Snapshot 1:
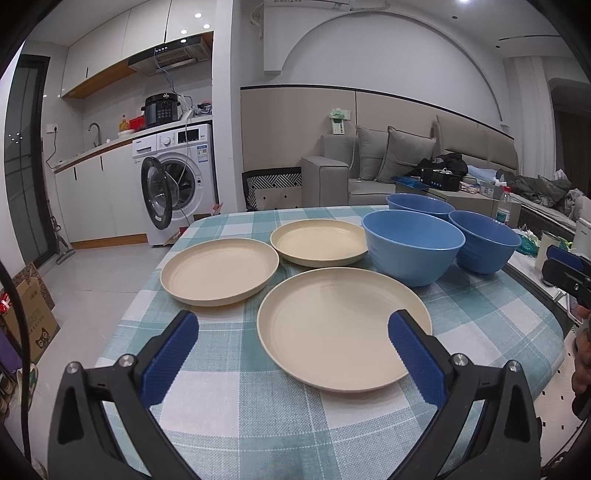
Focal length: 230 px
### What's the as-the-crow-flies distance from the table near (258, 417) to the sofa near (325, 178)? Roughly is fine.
123 centimetres

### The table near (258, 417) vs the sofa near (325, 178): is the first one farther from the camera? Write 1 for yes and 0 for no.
0

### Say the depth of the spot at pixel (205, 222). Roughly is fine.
62 centimetres

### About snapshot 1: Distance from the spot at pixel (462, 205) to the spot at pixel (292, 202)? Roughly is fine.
152 centimetres

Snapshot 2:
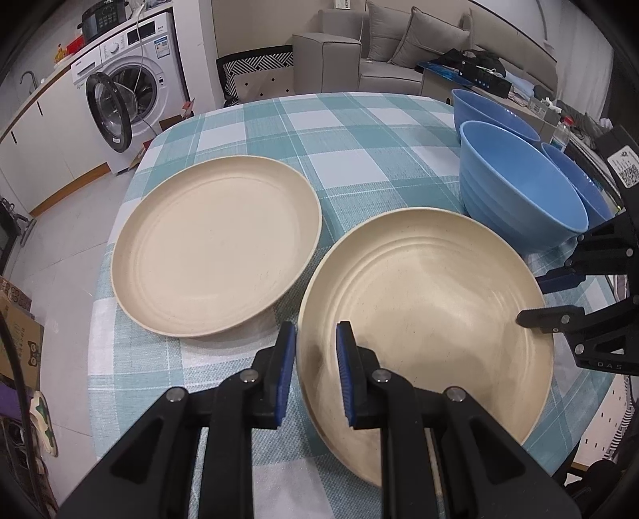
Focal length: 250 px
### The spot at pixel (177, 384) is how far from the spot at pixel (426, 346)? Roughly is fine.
17 centimetres

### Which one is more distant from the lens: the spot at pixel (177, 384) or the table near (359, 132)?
the table near (359, 132)

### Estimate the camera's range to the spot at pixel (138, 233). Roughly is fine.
20 centimetres

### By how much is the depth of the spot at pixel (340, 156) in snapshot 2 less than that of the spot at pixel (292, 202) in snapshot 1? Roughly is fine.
179 centimetres

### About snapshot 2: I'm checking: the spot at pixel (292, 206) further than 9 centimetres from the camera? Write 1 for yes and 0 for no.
1

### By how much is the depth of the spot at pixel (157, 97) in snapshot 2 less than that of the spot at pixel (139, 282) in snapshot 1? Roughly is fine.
29 centimetres

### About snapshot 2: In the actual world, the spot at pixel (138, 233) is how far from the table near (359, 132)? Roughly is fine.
32 centimetres

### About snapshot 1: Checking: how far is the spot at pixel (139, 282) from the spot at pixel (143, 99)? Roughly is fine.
178 centimetres

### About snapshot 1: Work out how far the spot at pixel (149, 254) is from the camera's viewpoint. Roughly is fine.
141 centimetres

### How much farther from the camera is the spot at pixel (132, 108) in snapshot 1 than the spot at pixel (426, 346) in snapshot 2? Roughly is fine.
136 centimetres

